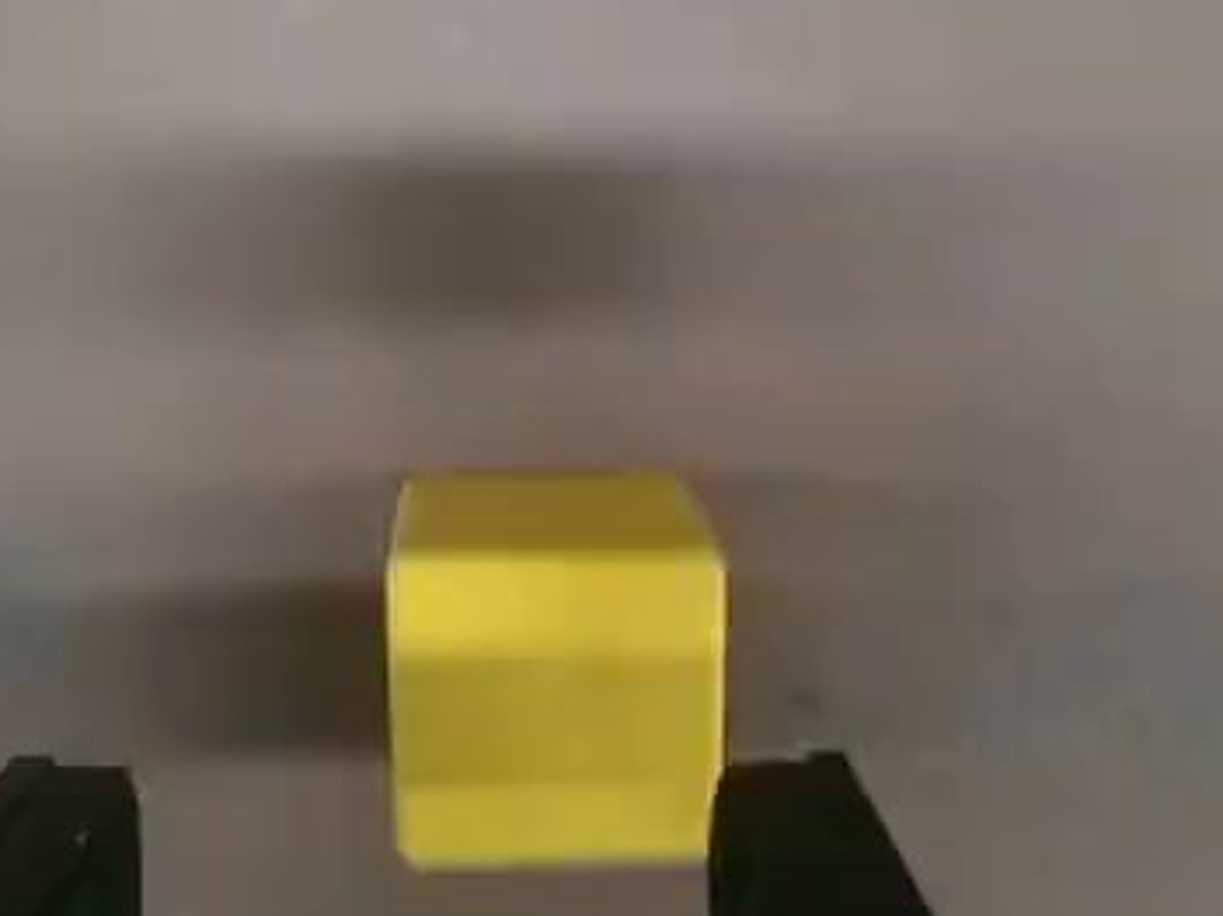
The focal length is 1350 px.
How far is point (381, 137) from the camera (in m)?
0.233
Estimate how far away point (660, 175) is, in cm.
23.6
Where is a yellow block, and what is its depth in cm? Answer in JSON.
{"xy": [559, 670], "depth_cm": 19.8}
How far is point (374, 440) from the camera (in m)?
0.242
